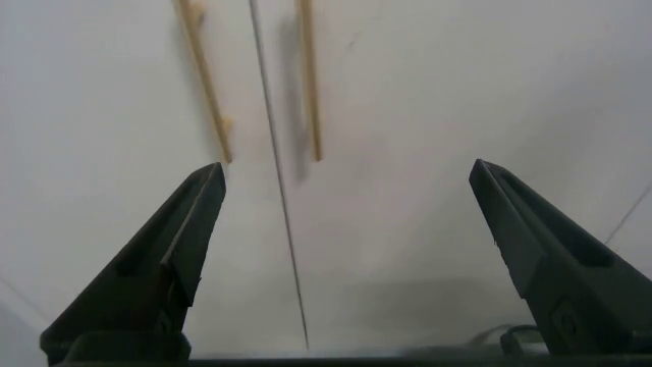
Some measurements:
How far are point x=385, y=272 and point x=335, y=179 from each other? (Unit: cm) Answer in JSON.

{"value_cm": 18.1}

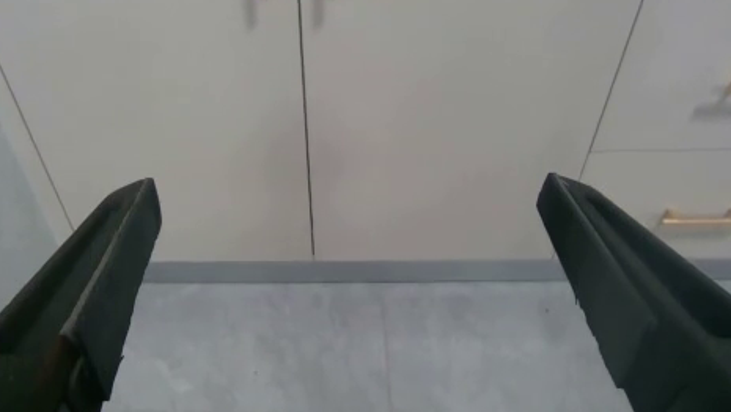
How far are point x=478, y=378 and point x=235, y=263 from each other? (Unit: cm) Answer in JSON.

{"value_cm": 48.4}

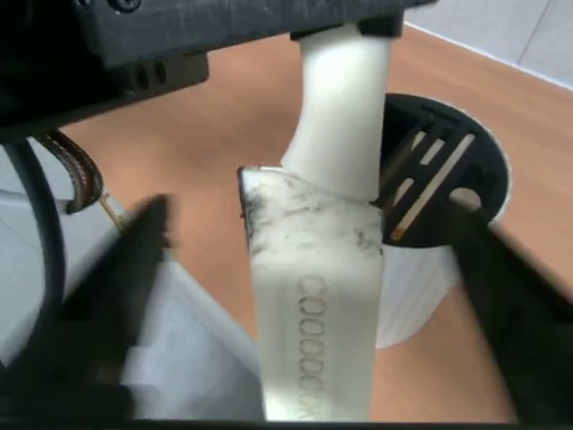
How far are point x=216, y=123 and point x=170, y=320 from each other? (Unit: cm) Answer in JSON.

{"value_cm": 85.7}

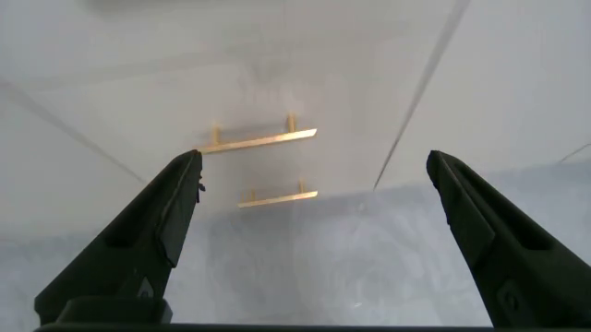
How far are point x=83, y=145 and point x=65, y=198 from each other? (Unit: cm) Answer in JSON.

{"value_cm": 22.7}

